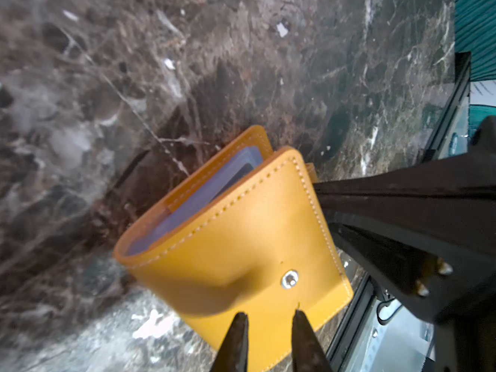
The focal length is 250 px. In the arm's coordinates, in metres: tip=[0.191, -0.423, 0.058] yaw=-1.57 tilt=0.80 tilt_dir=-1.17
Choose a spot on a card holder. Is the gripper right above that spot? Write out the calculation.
Card holder: at (216, 267)
Spot straight below the gripper: (255, 319)
Gap right in the image ≈ -0.015 m
Gap up in the image ≈ 0.025 m
Image right, in the arm's axes = (cos(yaw), sin(yaw)) = (cos(-1.57), sin(-1.57)) = (0.001, -1.000)
Image up, in the arm's axes = (-sin(yaw), cos(yaw)) = (1.000, 0.001)
Move = gap right · image right + gap up · image up = -0.015 · (0.001, -1.000) + 0.025 · (1.000, 0.001) = (0.025, 0.015) m
Target = tip + move = (0.191, -0.423) + (0.025, 0.015) = (0.216, -0.408) m
Distance to move = √(0.025² + 0.015²) = 0.029 m
Lined up (within 0.02 m)? 0.029 ≥ 0.02, so no
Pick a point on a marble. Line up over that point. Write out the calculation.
Marble: at (91, 74)
Spot straight below the gripper: (255, 319)
Gap right in the image ≈ -0.039 m
Gap up in the image ≈ 0.085 m
Image right, in the arm's axes = (cos(yaw), sin(yaw)) = (cos(-1.57), sin(-1.57)) = (0.001, -1.000)
Image up, in the arm's axes = (-sin(yaw), cos(yaw)) = (1.000, 0.001)
Move = gap right · image right + gap up · image up = -0.039 · (0.001, -1.000) + 0.085 · (1.000, 0.001) = (0.085, 0.039) m
Target = tip + move = (0.191, -0.423) + (0.085, 0.039) = (0.276, -0.384) m
Distance to move = √(0.085² + 0.039²) = 0.094 m
Lined up before moving (within 0.02 m)? 0.094 ≥ 0.02, so no
